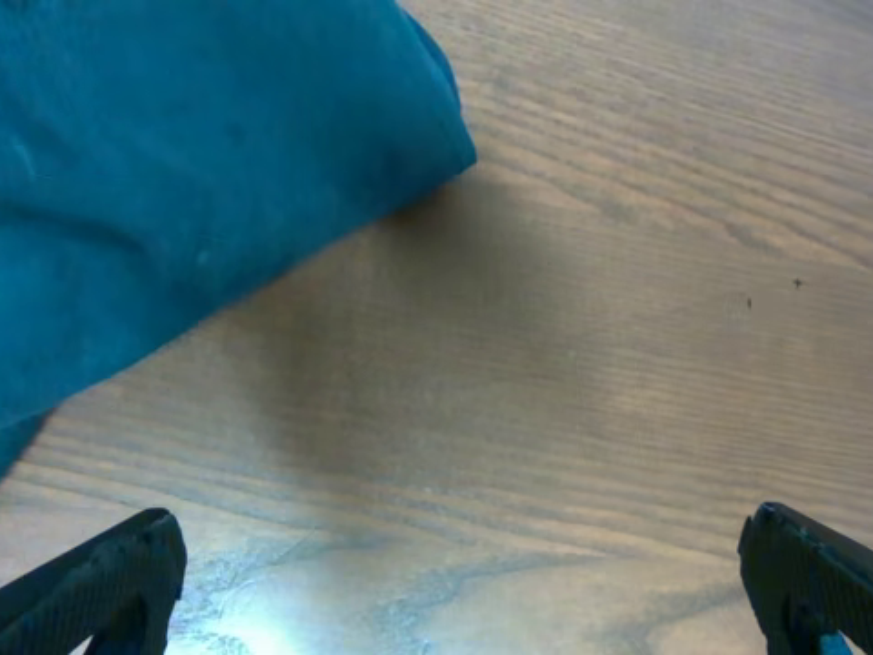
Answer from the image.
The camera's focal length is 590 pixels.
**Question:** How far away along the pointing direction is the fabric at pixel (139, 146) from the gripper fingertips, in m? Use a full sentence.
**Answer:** The forward offset of the fabric at pixel (139, 146) from the gripper's fingertips along the gripper's axis is 0.146 m.

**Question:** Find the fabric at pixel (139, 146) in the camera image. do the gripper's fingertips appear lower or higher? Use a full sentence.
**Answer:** In the camera image, the gripper's fingertips appear lower than the fabric at pixel (139, 146).

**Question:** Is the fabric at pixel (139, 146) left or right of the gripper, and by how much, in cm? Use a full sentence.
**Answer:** The off-center distance of the fabric at pixel (139, 146) from the gripper centerline is 11.6 cm to the left.

